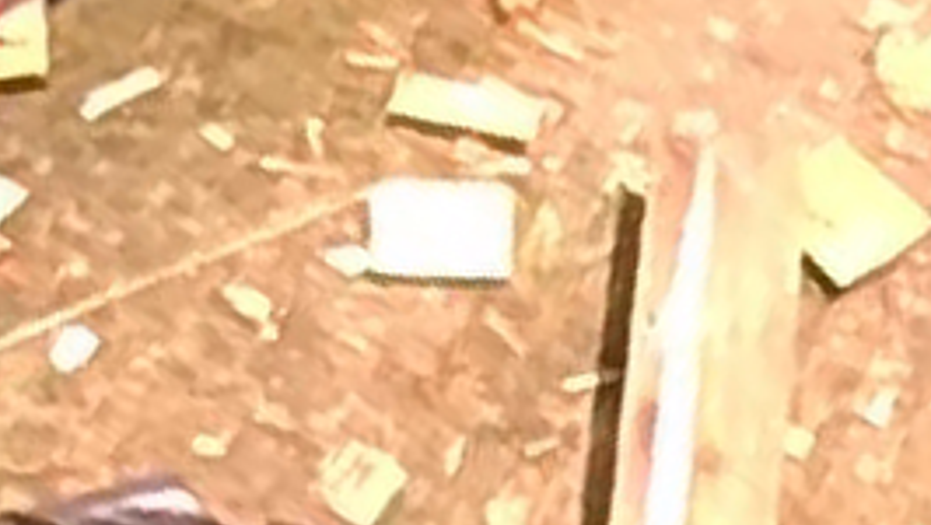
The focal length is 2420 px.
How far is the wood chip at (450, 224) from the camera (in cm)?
100.3
